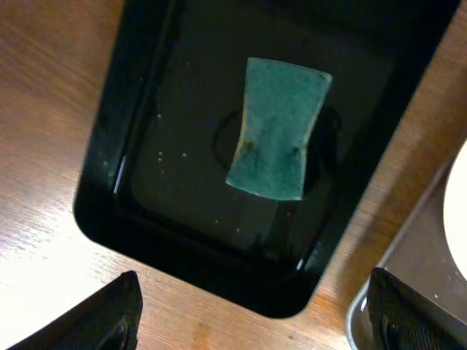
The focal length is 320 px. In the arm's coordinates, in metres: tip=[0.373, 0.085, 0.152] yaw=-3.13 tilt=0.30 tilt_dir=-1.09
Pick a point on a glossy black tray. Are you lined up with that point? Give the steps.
Glossy black tray: at (105, 175)
Going straight down, the gripper lands at: (281, 190)
Offset right in the picture ≈ -0.142 m
Offset up in the picture ≈ 0.004 m
Picture right, in the arm's axes = (cos(yaw), sin(yaw)) = (cos(-3.13), sin(-3.13)) = (-1.000, -0.012)
Picture up, in the arm's axes = (-sin(yaw), cos(yaw)) = (0.012, -1.000)
Move = offset right × picture right + offset up × picture up = -0.142 × (-1.000, -0.012) + 0.004 × (0.012, -1.000) = (0.142, -0.002) m
Target = tip + move = (0.373, 0.085) + (0.142, -0.002) = (0.515, 0.083) m
Length of the move = √(0.142² + (-0.002)²) = 0.142 m
Lined up (within 0.02 m)? 0.142 ≥ 0.02, so no
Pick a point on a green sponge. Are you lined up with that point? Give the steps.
Green sponge: at (277, 128)
Going straight down, the gripper lands at: (281, 190)
Offset right in the picture ≈ -0.004 m
Offset up in the picture ≈ 0.043 m
Picture right, in the arm's axes = (cos(yaw), sin(yaw)) = (cos(-3.13), sin(-3.13)) = (-1.000, -0.012)
Picture up, in the arm's axes = (-sin(yaw), cos(yaw)) = (0.012, -1.000)
Move = offset right × picture right + offset up × picture up = -0.004 × (-1.000, -0.012) + 0.043 × (0.012, -1.000) = (0.005, -0.043) m
Target = tip + move = (0.373, 0.085) + (0.005, -0.043) = (0.378, 0.042) m
Length of the move = √(0.005² + (-0.043)²) = 0.043 m
Lined up (within 0.02 m)? 0.043 ≥ 0.02, so no
